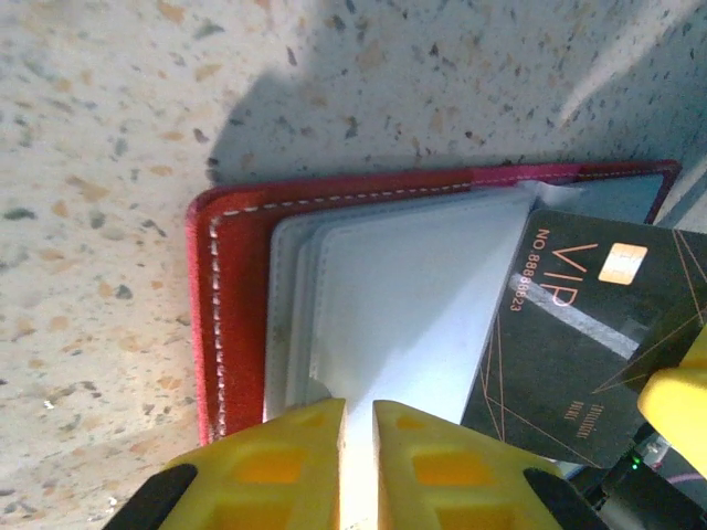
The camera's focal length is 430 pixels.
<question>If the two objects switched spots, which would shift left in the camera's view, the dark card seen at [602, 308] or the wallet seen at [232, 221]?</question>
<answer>the dark card</answer>
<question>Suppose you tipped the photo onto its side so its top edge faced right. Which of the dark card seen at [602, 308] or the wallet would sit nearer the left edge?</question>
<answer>the dark card</answer>
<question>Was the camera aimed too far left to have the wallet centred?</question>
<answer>no</answer>
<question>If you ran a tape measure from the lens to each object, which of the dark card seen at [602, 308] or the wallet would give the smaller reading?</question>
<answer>the wallet</answer>
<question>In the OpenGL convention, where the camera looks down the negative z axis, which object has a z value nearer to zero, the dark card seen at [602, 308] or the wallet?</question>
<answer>the wallet</answer>
